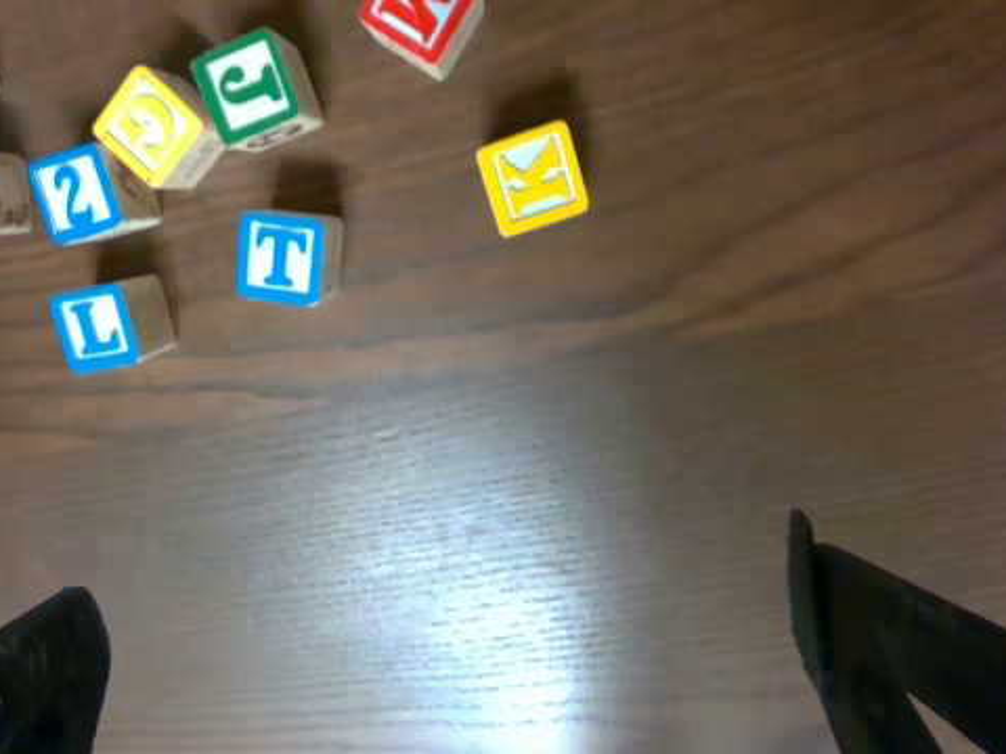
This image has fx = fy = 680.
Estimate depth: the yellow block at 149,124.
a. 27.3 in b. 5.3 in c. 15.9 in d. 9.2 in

d

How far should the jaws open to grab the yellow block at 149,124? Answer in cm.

3.1 cm

